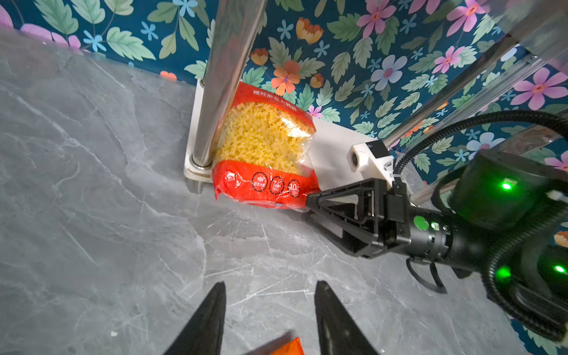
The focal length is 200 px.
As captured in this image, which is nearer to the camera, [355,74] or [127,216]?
[127,216]

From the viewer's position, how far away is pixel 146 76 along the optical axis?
1.289ft

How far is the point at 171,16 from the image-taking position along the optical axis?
1.185ft

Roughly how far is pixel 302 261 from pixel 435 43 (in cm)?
57.2

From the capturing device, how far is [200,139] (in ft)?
0.74

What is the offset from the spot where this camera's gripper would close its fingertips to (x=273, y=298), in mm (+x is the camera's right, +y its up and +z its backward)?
(2, -104, -182)

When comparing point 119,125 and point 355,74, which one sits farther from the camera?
point 355,74

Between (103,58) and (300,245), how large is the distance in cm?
48.8

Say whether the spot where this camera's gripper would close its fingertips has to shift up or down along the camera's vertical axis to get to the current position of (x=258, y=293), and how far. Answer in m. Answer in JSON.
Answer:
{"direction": "down", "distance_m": 0.094}

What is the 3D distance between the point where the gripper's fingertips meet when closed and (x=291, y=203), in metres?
0.17

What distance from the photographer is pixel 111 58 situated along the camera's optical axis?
1.293 ft

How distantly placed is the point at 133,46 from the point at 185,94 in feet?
0.40

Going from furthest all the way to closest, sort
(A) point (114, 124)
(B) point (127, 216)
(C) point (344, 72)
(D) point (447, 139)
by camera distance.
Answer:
(D) point (447, 139) → (C) point (344, 72) → (A) point (114, 124) → (B) point (127, 216)

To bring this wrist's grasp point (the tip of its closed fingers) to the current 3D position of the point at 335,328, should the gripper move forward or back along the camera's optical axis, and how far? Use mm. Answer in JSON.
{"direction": "back", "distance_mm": 27}

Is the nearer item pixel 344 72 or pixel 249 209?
pixel 249 209

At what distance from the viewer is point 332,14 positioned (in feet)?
1.30

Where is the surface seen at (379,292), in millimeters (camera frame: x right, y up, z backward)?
(195, -192, -360)

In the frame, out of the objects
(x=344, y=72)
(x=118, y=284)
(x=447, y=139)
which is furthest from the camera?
(x=447, y=139)

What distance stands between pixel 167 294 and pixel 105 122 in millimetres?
259

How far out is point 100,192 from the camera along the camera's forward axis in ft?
0.83

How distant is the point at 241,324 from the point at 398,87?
648 millimetres

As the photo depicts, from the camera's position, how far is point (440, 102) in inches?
16.83

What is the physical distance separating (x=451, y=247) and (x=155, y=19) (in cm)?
54.2

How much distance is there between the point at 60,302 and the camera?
0.19m

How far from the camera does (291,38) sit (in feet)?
1.39

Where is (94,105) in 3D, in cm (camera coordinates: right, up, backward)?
(-28.0, 11.0, -31.2)

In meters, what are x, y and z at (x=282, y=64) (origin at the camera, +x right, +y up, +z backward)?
(0.022, 0.251, -0.459)
